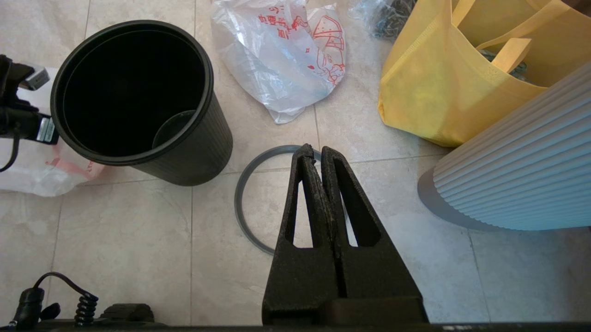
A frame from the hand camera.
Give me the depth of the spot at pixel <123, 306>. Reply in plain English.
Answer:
Looks like 529 mm.
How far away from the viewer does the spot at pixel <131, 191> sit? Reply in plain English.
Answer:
Roughly 655 mm.
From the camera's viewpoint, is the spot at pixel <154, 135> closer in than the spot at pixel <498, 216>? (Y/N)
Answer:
N
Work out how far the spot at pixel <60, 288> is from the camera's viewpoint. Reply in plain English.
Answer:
I'd estimate 601 mm.
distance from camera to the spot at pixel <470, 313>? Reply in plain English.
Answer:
It's about 597 mm away.
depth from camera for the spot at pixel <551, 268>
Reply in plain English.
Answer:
The spot at pixel <551, 268> sits about 622 mm away.
